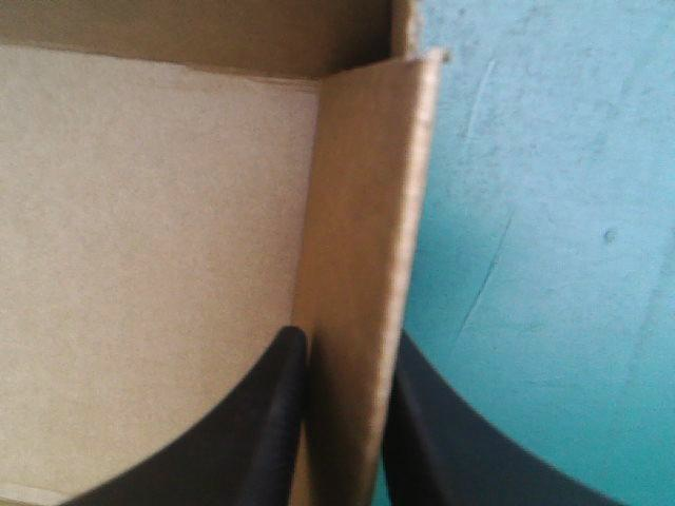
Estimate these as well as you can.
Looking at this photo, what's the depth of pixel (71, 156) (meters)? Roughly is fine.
About 0.18 m.
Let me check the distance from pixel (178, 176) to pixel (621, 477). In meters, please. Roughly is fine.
About 0.18 m.
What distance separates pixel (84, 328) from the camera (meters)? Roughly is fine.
About 0.19 m.
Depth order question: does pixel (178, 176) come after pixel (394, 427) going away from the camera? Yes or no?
Yes.
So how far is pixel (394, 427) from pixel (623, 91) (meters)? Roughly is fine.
About 0.13 m.
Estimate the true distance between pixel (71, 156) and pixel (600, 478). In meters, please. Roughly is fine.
About 0.21 m.
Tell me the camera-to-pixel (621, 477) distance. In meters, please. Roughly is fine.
About 0.18 m.
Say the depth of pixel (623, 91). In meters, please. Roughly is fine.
About 0.16 m.
